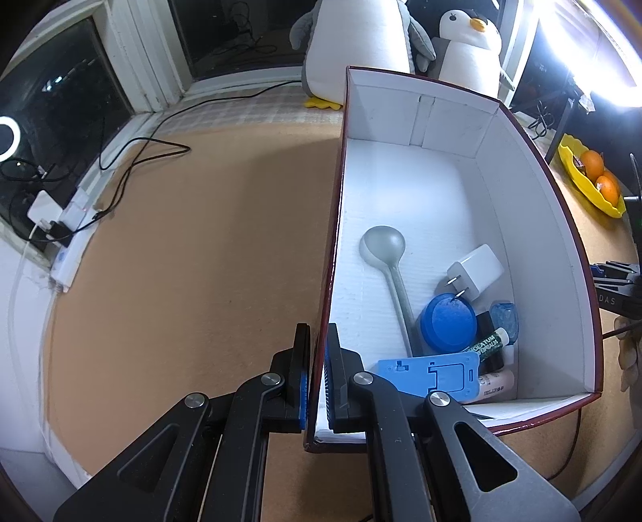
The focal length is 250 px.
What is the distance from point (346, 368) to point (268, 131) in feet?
1.075

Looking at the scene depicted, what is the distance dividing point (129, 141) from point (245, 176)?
33.3cm

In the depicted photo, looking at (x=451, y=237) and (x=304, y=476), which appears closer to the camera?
(x=304, y=476)

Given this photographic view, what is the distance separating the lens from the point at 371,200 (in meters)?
0.238

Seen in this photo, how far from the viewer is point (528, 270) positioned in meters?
0.166

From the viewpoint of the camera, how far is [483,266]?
0.175 meters

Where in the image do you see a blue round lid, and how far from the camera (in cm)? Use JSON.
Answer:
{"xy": [450, 321], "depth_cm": 16.7}

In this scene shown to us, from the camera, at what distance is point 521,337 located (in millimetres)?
163

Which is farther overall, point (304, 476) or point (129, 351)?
point (129, 351)

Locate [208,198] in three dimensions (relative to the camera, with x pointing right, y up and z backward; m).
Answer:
(-0.124, 0.079, -0.255)

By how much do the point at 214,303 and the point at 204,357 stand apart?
4.8 centimetres

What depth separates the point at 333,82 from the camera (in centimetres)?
28.5

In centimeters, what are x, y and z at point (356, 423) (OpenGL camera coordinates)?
(1.2, -4.8, -6.4)

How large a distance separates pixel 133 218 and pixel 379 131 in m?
0.338

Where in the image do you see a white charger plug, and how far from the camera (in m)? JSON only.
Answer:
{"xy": [476, 271], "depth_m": 0.172}

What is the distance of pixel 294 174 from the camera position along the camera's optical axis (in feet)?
0.857

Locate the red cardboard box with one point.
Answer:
(534, 225)

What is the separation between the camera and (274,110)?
33.5cm

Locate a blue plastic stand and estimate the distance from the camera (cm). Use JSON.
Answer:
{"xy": [431, 374], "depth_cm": 14.9}

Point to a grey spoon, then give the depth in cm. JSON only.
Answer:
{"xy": [385, 257], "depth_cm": 20.9}

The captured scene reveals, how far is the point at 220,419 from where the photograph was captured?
0.208 ft

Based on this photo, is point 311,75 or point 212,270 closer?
point 212,270
